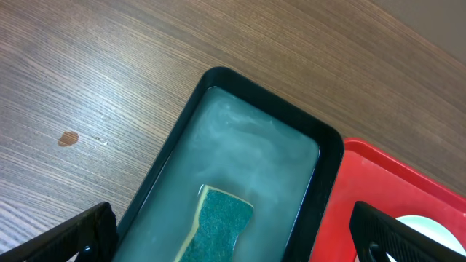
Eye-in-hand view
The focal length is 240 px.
In this image, the red tray at [377, 180] sits on the gripper's right.
Moving straight along its axis, the tool tip reaches the level of the red tray at [377, 180] after 19.2 cm.
From the hand's current position, the black tray at [220, 77] is to the left.
Only counting the approach direction, the black tray at [220, 77] is forward of the fingertip plane by 20.4 cm.
Projected onto the approach axis, the distance from the fingertips to the green sponge comes to 11.1 cm.
